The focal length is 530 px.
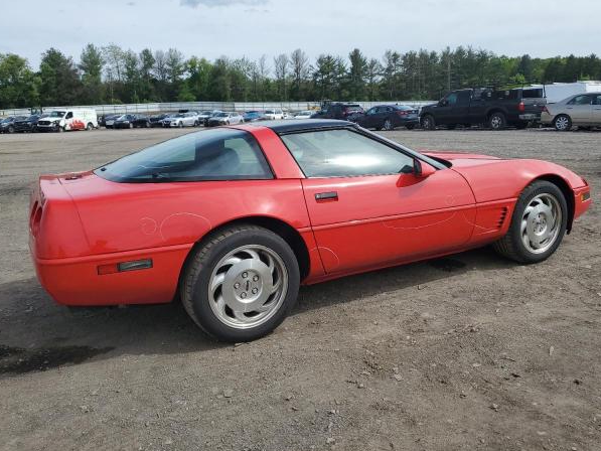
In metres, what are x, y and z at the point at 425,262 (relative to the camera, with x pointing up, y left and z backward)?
(-0.30, -1.03, -4.40)

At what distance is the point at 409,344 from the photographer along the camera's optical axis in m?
2.99

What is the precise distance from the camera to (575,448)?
210 cm

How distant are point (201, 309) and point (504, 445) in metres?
1.63

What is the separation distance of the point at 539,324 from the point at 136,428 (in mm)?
2303

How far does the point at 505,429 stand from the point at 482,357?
0.60 meters

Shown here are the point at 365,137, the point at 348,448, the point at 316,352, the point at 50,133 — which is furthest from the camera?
the point at 50,133

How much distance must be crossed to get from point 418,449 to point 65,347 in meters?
2.12

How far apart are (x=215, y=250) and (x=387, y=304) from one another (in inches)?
50.3

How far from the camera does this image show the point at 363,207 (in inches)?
134

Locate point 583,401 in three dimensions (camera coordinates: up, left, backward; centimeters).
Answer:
(-79, -127, -240)

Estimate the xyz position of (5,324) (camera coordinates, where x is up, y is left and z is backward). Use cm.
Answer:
(-65, 193, -349)

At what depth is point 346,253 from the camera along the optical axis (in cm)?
339

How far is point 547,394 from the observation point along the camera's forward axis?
2471mm

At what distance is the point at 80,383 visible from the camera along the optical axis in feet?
9.00

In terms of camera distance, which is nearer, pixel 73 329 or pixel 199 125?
pixel 73 329

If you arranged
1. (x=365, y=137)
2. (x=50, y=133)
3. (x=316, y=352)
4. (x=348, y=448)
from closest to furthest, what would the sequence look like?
(x=348, y=448) → (x=316, y=352) → (x=365, y=137) → (x=50, y=133)

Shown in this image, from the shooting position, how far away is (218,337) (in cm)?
304

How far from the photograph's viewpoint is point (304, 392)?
2570 millimetres

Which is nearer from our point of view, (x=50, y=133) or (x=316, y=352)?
(x=316, y=352)

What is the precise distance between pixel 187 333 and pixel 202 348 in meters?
0.25

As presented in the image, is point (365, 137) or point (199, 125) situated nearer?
point (365, 137)

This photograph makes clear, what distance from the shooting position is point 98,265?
278cm
